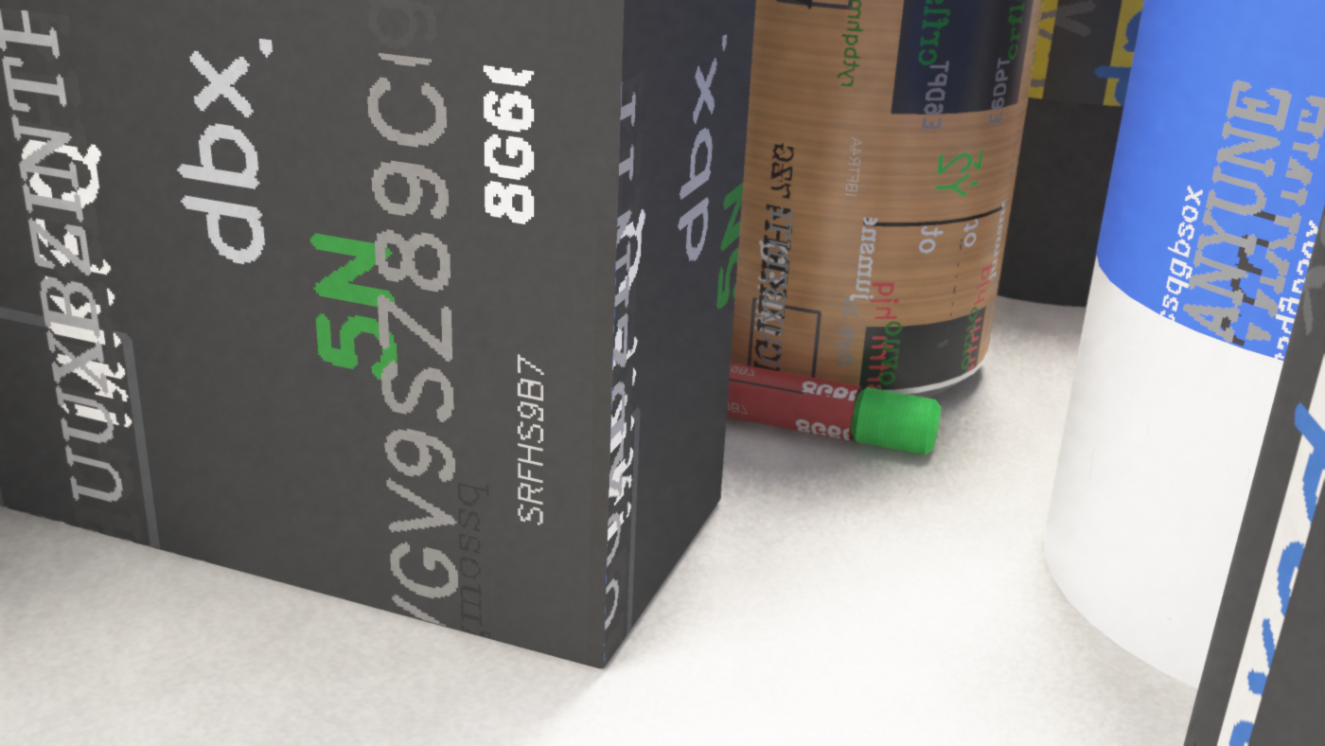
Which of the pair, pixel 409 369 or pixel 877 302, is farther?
pixel 877 302

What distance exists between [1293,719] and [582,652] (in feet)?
0.27

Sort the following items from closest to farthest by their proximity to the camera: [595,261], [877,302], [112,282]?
[595,261] < [112,282] < [877,302]

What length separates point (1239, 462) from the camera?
13.3 cm

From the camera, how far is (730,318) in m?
0.16

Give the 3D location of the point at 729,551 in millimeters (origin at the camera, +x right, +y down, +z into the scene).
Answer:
(9, 23, 166)

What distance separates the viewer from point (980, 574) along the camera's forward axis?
0.16m

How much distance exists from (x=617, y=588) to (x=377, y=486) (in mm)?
29

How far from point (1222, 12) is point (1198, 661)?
2.74 inches

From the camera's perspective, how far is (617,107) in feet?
0.38

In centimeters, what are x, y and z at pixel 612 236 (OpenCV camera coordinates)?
(-0.5, -1.3, 12.1)

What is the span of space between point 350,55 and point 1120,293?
87mm

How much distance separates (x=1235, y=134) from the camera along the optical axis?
126 millimetres

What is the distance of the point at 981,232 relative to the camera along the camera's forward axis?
7.82 inches

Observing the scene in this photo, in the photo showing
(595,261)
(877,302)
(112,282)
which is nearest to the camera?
(595,261)

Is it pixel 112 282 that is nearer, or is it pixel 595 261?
pixel 595 261

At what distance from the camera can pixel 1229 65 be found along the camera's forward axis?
125 millimetres

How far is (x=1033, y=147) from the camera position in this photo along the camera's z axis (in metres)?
0.24

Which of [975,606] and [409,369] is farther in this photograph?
[975,606]

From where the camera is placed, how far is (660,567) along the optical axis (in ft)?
0.51

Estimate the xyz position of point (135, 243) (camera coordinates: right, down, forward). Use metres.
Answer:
(-0.058, -0.014, 0.142)

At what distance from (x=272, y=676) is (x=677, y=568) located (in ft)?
0.17

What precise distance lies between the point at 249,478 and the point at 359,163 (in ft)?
0.14
